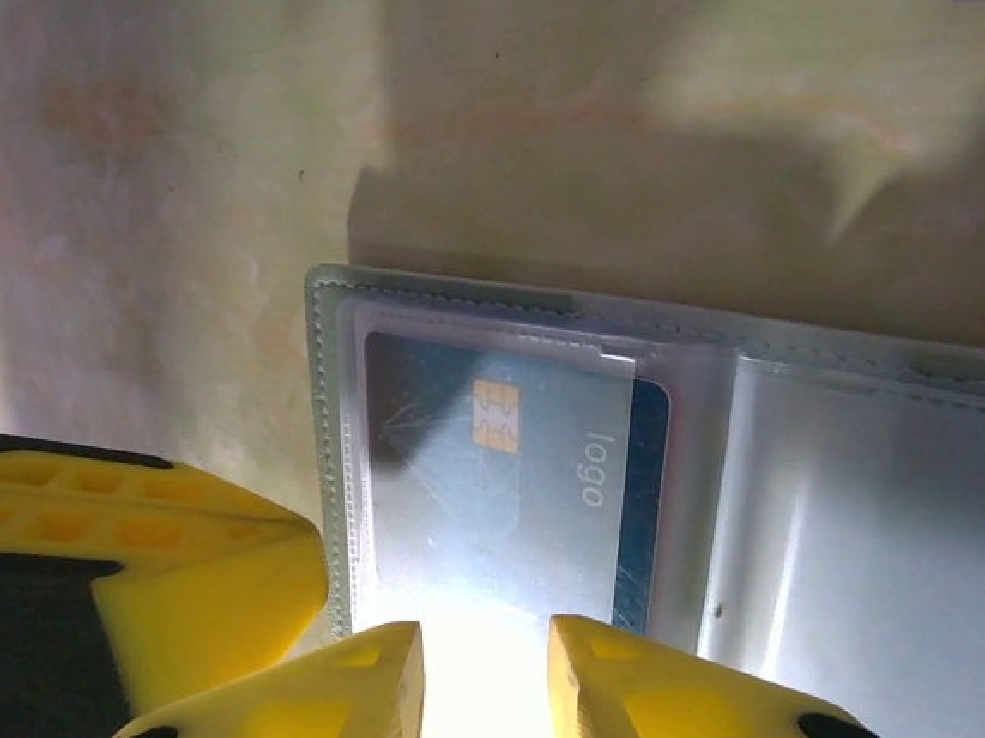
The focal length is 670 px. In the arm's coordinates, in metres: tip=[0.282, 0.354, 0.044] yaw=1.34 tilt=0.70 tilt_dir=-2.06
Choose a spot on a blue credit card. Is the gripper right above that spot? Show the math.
Blue credit card: at (515, 465)
Where the gripper would land: (555, 593)
Offset right in the picture ≈ -0.007 m
Offset up in the picture ≈ 0.021 m
Picture right, in the arm's axes = (cos(yaw), sin(yaw)) = (cos(1.34), sin(1.34)) = (0.229, 0.973)
Picture up, in the arm's axes = (-sin(yaw), cos(yaw)) = (-0.973, 0.229)
Move = offset right * picture right + offset up * picture up = -0.007 * (0.229, 0.973) + 0.021 * (-0.973, 0.229) = (-0.022, -0.002) m
Goal = tip + move = (0.282, 0.354) + (-0.022, -0.002) = (0.260, 0.352) m
Distance to move = sqrt((-0.022)^2 + (-0.002)^2) = 0.022 m
Lined up (within 0.02 m)? 0.022 >= 0.02, so no
